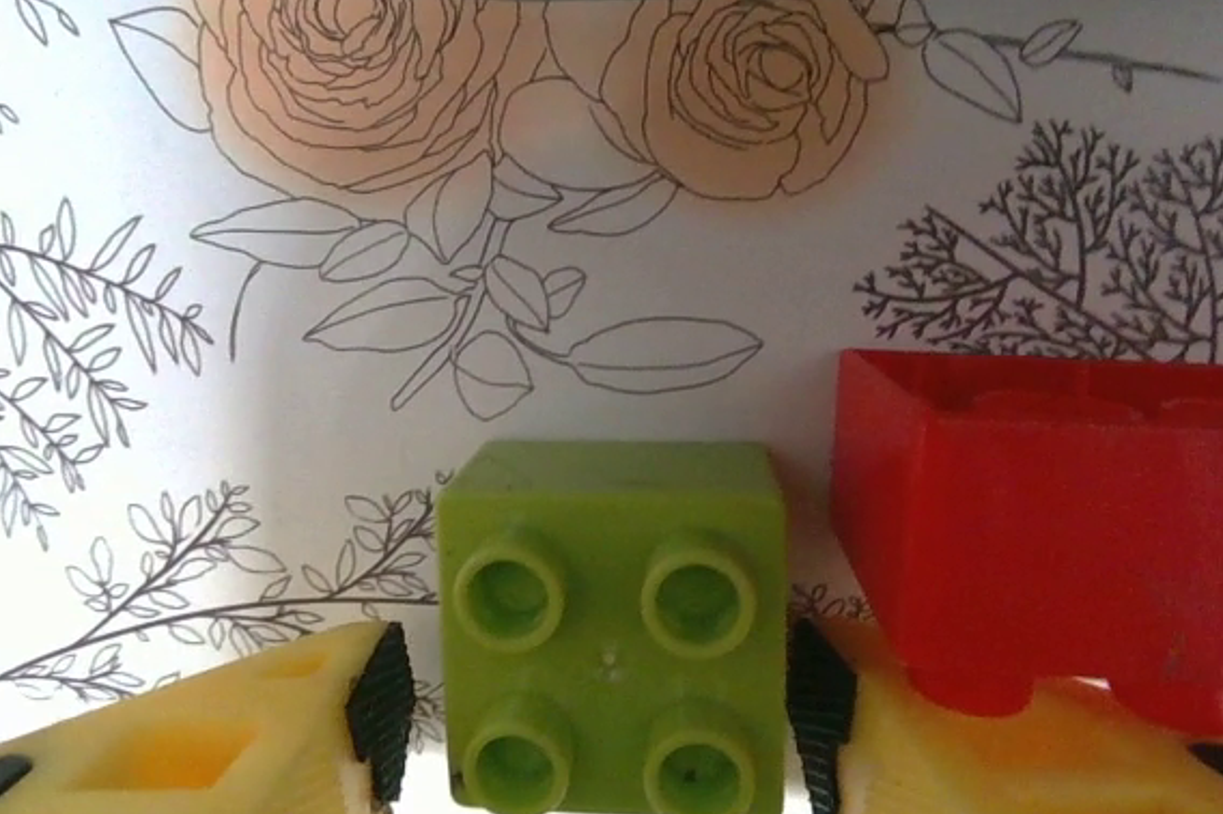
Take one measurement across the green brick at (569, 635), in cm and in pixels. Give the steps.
Real size ≈ 3.0 cm
Opposite edges: (442, 635), (782, 635)
Apparent size = 782 - 442 = 340 px
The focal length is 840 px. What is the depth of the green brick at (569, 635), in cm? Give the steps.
Depth = focal length * real size / apparent size = 840 * 3.0 / 340 = 7.4 cm
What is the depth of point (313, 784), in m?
0.064
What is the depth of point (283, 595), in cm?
10.0
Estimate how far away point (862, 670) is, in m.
0.075
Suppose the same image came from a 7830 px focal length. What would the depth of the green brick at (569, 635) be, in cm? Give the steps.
Depth = focal length * real size / apparent size = 7830 * 3.0 / 340 = 69.1 cm
